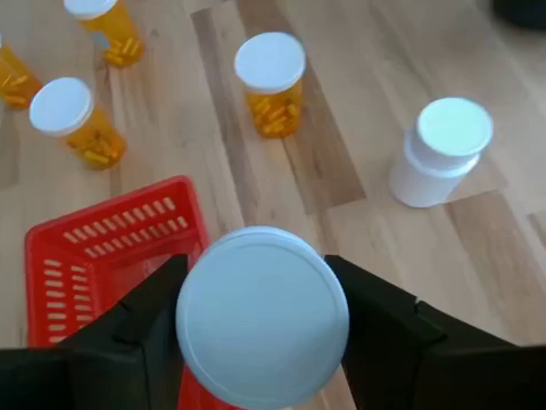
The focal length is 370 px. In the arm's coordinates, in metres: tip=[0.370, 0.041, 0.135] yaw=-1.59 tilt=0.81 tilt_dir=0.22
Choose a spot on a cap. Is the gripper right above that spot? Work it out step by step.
Cap: at (262, 313)
Going straight down, the gripper lands at: (263, 267)
Offset right in the image ~ 0.003 m
Offset up in the image ~ -0.017 m
Image right, in the arm's axes = (cos(yaw), sin(yaw)) = (cos(-1.59), sin(-1.59)) = (-0.019, -1.000)
Image up, in the arm's axes = (-sin(yaw), cos(yaw)) = (1.000, -0.019)
Move = offset right * image right + offset up * image up = 0.003 * (-0.019, -1.000) + (-0.017) * (1.000, -0.019) = (-0.017, -0.003) m
New position = tip + move = (0.370, 0.041) + (-0.017, -0.003) = (0.353, 0.038) m
Distance to move = sqrt((-0.017)**2 + (-0.003)**2) = 0.017 m
Lined up (within 0.02 m)? 0.017 < 0.02, so yes
